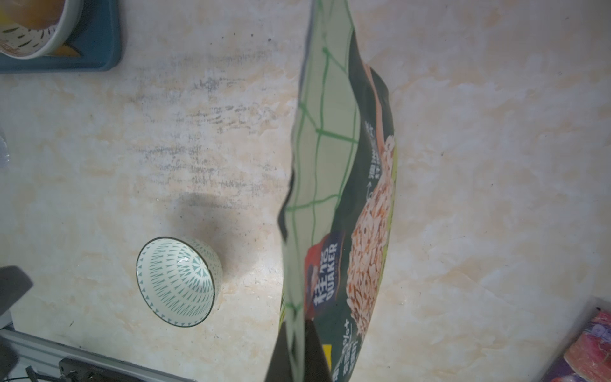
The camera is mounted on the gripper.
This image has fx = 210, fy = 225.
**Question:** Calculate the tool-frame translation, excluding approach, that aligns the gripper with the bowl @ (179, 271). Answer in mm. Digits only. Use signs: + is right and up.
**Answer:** (-179, -133)

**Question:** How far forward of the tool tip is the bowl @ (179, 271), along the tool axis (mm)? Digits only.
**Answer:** 169

